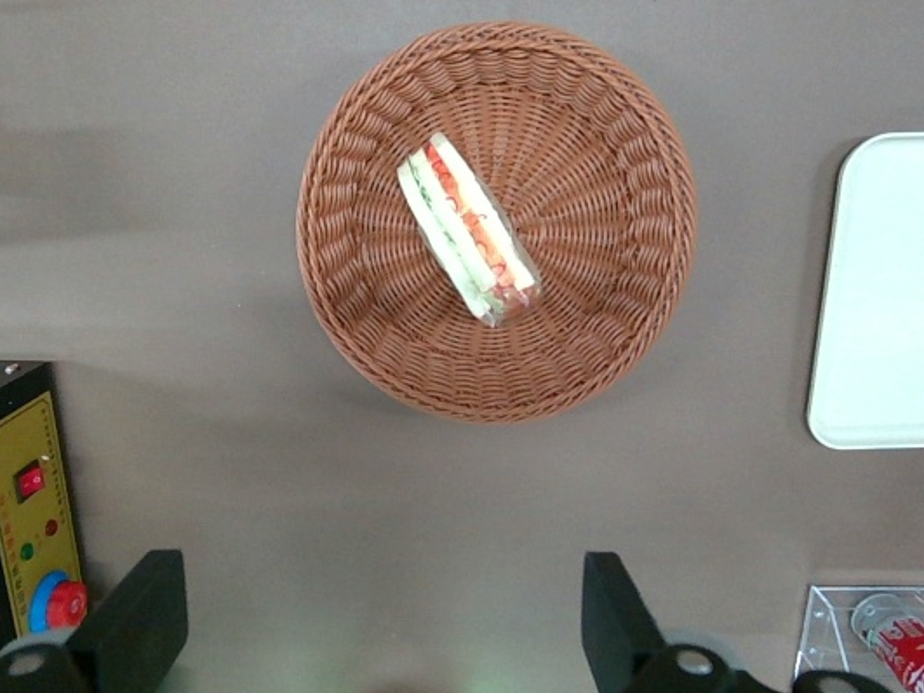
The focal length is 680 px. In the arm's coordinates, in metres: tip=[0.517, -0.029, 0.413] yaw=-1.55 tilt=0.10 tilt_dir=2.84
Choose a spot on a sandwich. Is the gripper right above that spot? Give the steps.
Sandwich: at (468, 232)
Spot straight below the gripper: (436, 283)
Gap right in the image ≈ 0.024 m
Gap up in the image ≈ 0.050 m
Image right, in the arm's axes = (cos(yaw), sin(yaw)) = (cos(-1.55), sin(-1.55)) = (0.021, -1.000)
Image up, in the arm's axes = (-sin(yaw), cos(yaw)) = (1.000, 0.021)
Move = gap right * image right + gap up * image up = 0.024 * (0.021, -1.000) + 0.050 * (1.000, 0.021) = (0.051, -0.023) m
Goal = tip + move = (0.517, -0.029) + (0.051, -0.023) = (0.568, -0.052) m
Length of the move = sqrt(0.051^2 + (-0.023)^2) = 0.056 m
Lined up (within 0.02 m)? 0.056 >= 0.02, so no
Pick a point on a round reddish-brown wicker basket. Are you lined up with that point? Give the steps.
Round reddish-brown wicker basket: at (618, 310)
Spot straight below the gripper: (436, 283)
Gap right in the image ≈ 0.145 m
Gap up in the image ≈ -0.021 m
Image right, in the arm's axes = (cos(yaw), sin(yaw)) = (cos(-1.55), sin(-1.55)) = (0.021, -1.000)
Image up, in the arm's axes = (-sin(yaw), cos(yaw)) = (1.000, 0.021)
Move = gap right * image right + gap up * image up = 0.145 * (0.021, -1.000) + (-0.021) * (1.000, 0.021) = (-0.018, -0.145) m
Goal = tip + move = (0.517, -0.029) + (-0.018, -0.145) = (0.499, -0.174) m
Length of the move = sqrt((-0.018)^2 + (-0.145)^2) = 0.146 m
Lined up (within 0.02 m)? 0.146 >= 0.02, so no
